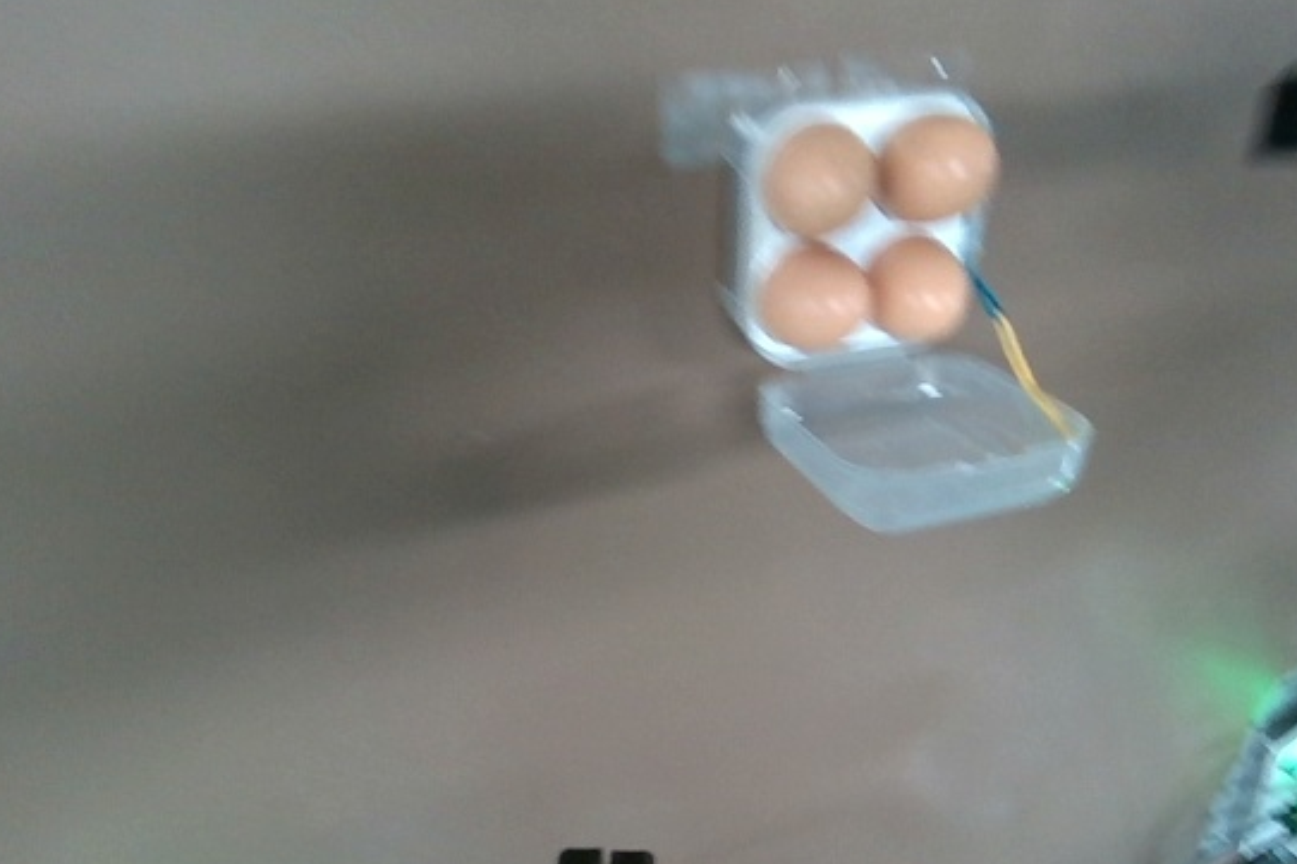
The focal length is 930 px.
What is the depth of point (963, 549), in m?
0.539
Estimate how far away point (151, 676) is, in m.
0.408
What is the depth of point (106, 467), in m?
0.353
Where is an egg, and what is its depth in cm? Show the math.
Location: (819, 173)
Endpoints: (764, 180), (874, 180)
Size in pixels = 874 - 764 = 110 px
True size ~ 4.3 cm
Depth = focal length * true size / size in pixels = 930 * 4.3 / 110 = 36.4 cm
